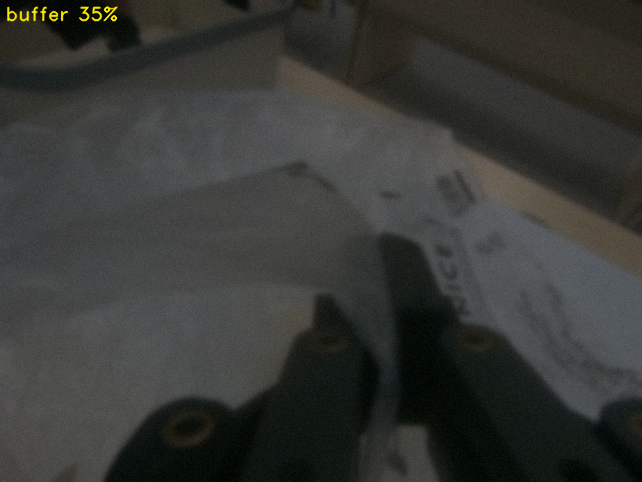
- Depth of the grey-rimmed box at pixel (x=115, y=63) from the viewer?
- 28.3 centimeters
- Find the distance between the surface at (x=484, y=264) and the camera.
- 29.4 centimeters
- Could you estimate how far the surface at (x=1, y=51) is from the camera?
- 39.9 centimeters
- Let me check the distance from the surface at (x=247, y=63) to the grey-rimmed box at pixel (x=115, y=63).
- 13.8 centimeters
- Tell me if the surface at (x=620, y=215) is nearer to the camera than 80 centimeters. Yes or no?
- no
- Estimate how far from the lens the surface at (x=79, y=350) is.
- 22.6 centimeters
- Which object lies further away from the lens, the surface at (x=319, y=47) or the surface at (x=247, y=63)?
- the surface at (x=319, y=47)
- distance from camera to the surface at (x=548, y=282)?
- 29.0 centimeters
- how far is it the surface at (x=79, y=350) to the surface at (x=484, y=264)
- 24.8 centimeters
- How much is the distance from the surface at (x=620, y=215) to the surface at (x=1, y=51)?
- 178.7 centimeters
